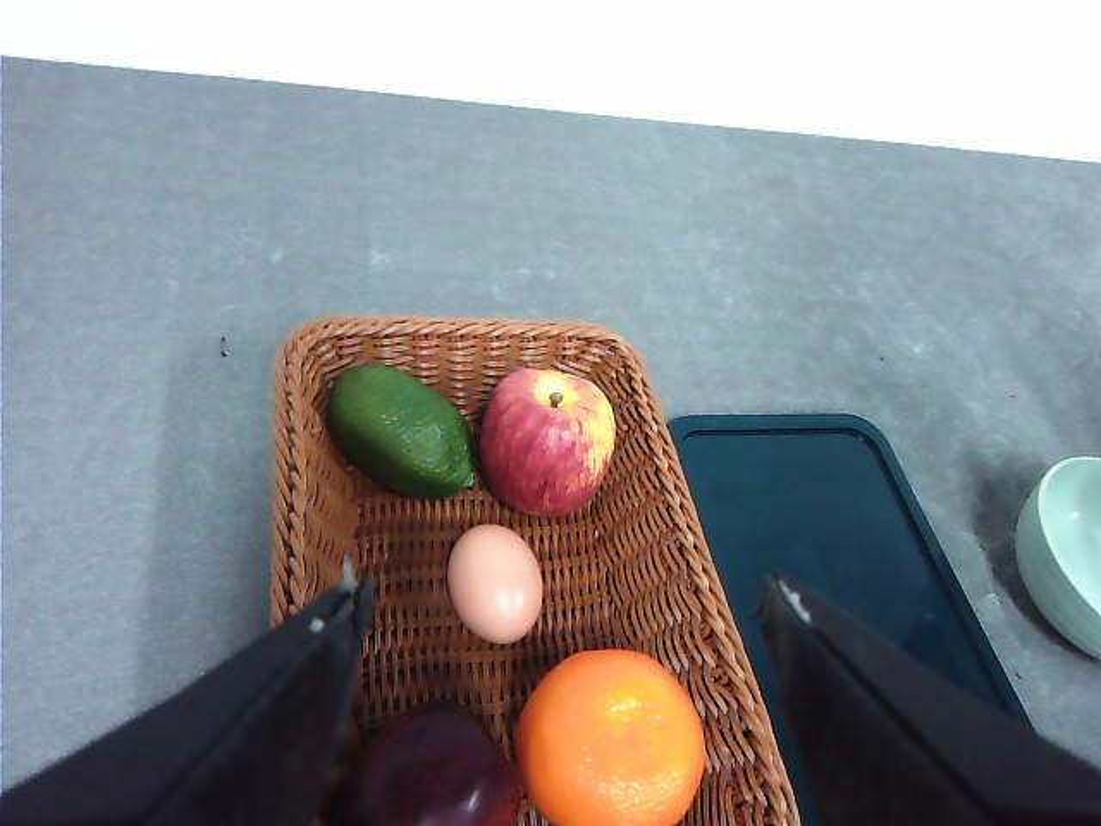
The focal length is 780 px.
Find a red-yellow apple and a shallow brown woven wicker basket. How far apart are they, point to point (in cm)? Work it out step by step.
Red-yellow apple: pixel (547, 422), depth ≈ 38.0 cm
Shallow brown woven wicker basket: pixel (628, 568), depth ≈ 40.6 cm
Difference across the image ≈ 8.7 cm
Depth difference = 40.6 - 38.0 = 2.6 cm
Total distance = √(difference across the image² + depth difference²) = √(8.7² + 2.6²) = 9.1 cm
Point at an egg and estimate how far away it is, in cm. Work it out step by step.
Location: (494, 580)
Edges: (495, 525), (495, 642)
Size in the image = 642 - 525 = 117 px
Real size ≈ 5.5 cm
Distance from the camera = focal length · real size / size in the image = 780 · 5.5 / 117 = 36.7 cm
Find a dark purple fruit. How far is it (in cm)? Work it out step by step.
Location: (434, 770)
Edges: (355, 764), (510, 764)
Size in the image = 510 - 355 = 155 px
Real size ≈ 5.7 cm
Distance from the camera = focal length · real size / size in the image = 780 · 5.7 / 155 = 28.7 cm
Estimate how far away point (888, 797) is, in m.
0.086
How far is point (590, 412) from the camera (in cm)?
39.1
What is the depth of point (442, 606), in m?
0.386
